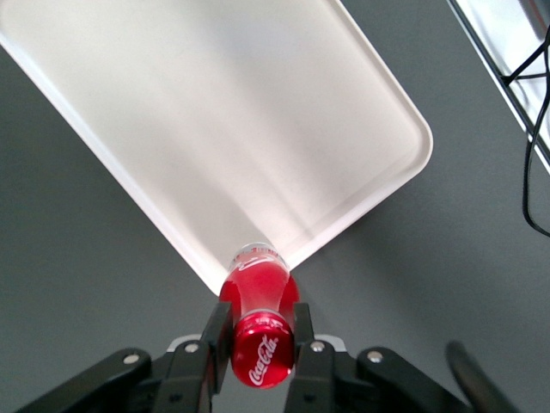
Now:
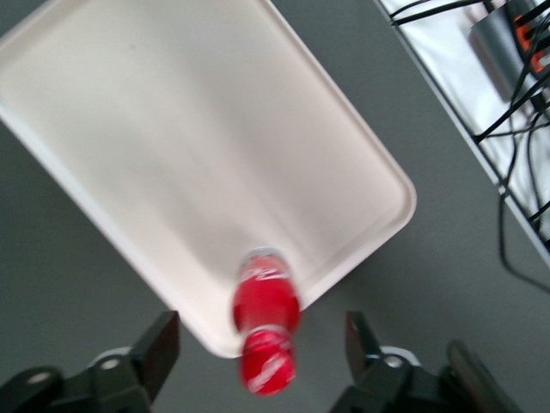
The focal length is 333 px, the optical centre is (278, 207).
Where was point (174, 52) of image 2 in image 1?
out of view
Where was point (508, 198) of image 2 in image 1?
[536, 147]
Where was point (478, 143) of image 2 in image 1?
[507, 85]
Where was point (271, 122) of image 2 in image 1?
[281, 57]
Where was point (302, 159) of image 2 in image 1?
[312, 98]
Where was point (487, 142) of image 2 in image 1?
[517, 84]
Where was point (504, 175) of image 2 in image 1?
[533, 121]
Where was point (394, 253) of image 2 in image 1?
[407, 202]
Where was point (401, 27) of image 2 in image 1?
out of view
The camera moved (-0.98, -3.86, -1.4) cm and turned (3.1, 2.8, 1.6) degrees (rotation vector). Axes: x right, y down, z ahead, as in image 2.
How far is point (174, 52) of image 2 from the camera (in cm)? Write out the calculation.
In image 1: out of view, so can't triangulate
Depth by eye ≈ 31.8 cm
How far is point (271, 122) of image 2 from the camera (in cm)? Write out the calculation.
In image 1: (281, 57)
Lens distortion: small
Without the rotation = (281, 57) rotated by (-3.1, -2.8, -1.6) degrees = (261, 78)
Shift in y = 78 − 122 = -44 px
Pixels from centre = 78 − 207 = -129 px
Depth = (focal length × move down − pixels from centre × move ahead) / shift = (333 × (-3.86) − (-129) × (-1.4)) / (-44) = (-1285.38 − 180.6) / (-44) = -1465.98 / (-44) = 33.3 cm
